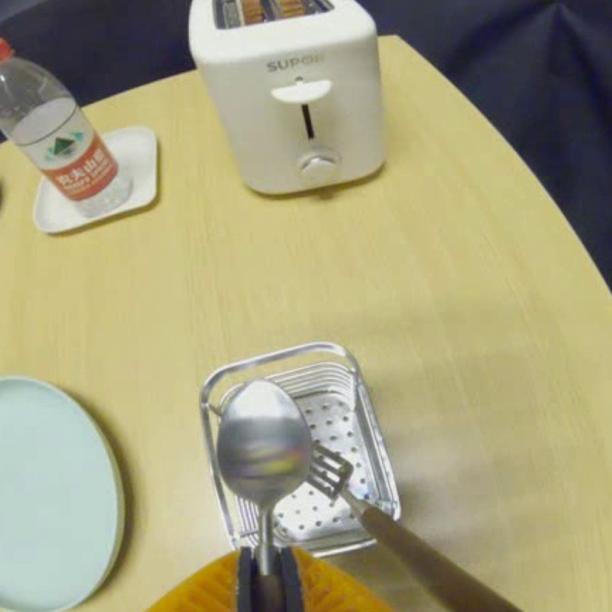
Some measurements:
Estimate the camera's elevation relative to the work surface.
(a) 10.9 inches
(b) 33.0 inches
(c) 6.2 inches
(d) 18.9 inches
(a) 10.9 inches
